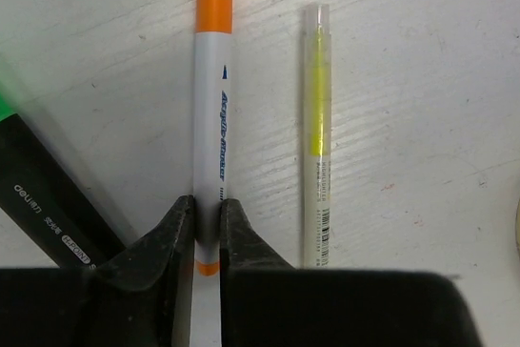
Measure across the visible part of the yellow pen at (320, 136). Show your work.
True size ~ 1.0 cm
Endpoints: (303, 136), (330, 136)
Size in the image = 330 - 303 = 27 px
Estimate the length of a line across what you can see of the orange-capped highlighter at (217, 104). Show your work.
True size ~ 1.3 cm
Endpoints: (196, 104), (231, 104)
Size in the image = 231 - 196 = 35 px
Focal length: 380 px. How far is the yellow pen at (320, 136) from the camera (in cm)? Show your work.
Distance = focal length * true size / size in the image = 380 * 1.0 / 27 = 14.1 cm
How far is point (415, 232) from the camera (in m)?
0.16
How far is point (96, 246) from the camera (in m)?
0.14
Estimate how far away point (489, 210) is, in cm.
15.8
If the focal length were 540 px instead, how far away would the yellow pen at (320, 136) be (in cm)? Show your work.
Distance = focal length * true size / size in the image = 540 * 1.0 / 27 = 20.0 cm
